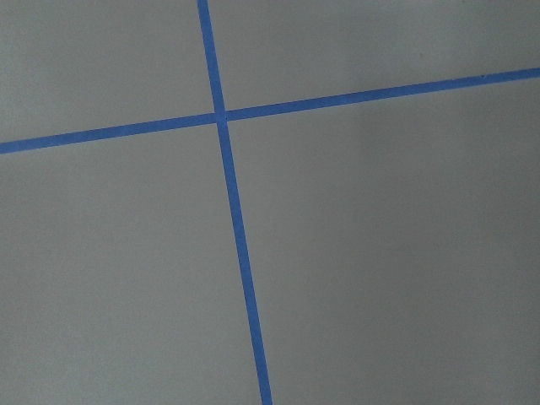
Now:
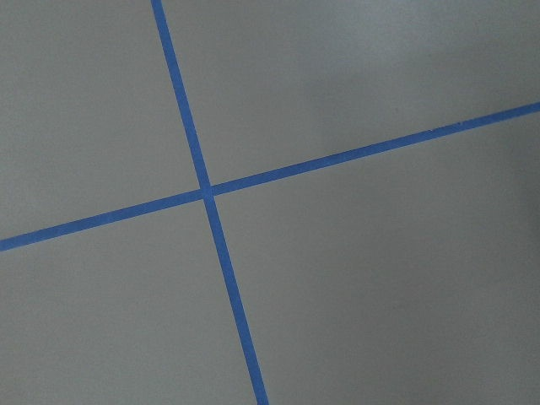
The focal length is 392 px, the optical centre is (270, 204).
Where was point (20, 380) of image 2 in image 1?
[28, 276]
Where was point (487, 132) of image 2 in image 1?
[509, 88]
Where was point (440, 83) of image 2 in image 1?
[469, 32]
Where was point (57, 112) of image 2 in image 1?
[78, 18]
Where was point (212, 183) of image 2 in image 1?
[226, 108]
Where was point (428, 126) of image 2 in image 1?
[450, 75]
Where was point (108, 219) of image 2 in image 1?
[122, 132]
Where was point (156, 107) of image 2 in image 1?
[178, 24]
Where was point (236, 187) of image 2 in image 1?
[250, 115]
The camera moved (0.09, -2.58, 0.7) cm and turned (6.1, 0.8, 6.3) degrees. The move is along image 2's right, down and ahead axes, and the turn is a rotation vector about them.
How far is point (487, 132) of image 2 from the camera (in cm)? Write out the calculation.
In image 1: (509, 88)
Lens distortion: small
Without the rotation = (509, 88) rotated by (-6.1, -0.8, -6.3) degrees = (484, 109)
Shift in y = 109 - 132 = -23 px
Pixels from centre = 109 - 204 = -95 px
Depth = (focal length * move down - pixels from centre * move ahead) / shift = (392 * (-2.58) - (-95) * 0.7) / (-23) = (-1011.36 - (-66.5)) / (-23) = -944.86 / (-23) = 41.1 cm
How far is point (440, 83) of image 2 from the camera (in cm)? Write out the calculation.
In image 1: (469, 32)
Lens distortion: small
Without the rotation = (469, 32) rotated by (-6.1, -0.8, -6.3) degrees = (437, 61)
Shift in y = 61 - 83 = -22 px
Pixels from centre = 61 - 204 = -143 px
Depth = (focal length * move down - pixels from centre * move ahead) / shift = (392 * (-2.58) - (-143) * 0.7) / (-22) = (-1011.36 - (-100.1)) / (-22) = -911.26 / (-22) = 41.4 cm
